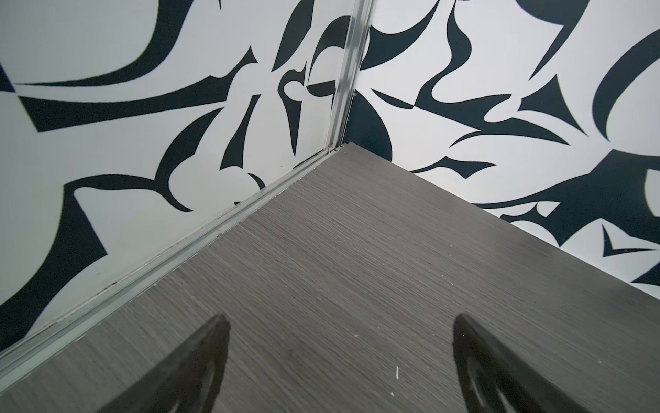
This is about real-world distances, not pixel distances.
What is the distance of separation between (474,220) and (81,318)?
0.566 m

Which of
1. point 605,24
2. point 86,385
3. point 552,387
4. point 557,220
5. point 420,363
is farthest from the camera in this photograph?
point 557,220

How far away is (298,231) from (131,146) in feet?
0.657

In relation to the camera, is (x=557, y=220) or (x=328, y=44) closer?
(x=328, y=44)

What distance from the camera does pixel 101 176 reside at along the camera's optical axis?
21.7cm

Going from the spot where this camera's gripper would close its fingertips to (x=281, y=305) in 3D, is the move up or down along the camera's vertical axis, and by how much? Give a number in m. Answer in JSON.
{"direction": "down", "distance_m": 0.057}

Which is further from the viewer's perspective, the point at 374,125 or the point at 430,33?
the point at 374,125

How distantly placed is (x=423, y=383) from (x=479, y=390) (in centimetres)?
18.1

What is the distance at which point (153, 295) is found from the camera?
0.739ft

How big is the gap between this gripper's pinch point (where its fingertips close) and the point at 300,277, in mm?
190

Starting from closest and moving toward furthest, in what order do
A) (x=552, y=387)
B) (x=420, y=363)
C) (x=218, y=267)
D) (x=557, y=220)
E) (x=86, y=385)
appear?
(x=552, y=387)
(x=86, y=385)
(x=420, y=363)
(x=218, y=267)
(x=557, y=220)

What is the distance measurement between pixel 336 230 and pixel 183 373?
28.1 cm

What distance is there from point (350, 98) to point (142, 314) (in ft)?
1.661

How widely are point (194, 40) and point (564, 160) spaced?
596 millimetres

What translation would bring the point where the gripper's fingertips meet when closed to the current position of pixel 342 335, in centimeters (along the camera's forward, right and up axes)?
(14.4, 0.5, -8.3)

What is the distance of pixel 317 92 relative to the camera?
46.9 centimetres

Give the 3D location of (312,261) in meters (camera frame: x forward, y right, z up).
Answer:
(0.295, -0.034, -0.077)

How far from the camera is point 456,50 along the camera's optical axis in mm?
425

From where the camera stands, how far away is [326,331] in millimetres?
238

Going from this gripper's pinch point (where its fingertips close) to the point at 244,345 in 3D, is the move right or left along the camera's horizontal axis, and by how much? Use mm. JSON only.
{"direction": "left", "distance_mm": 86}

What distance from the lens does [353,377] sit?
214mm

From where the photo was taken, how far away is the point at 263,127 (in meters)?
0.377

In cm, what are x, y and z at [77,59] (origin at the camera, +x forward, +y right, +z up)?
(17.4, -19.7, 9.7)

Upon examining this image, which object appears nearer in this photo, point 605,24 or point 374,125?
point 605,24

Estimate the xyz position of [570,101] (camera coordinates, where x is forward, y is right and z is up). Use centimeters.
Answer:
(38.5, 38.8, 14.9)

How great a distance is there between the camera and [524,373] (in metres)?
0.064

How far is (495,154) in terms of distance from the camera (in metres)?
0.466
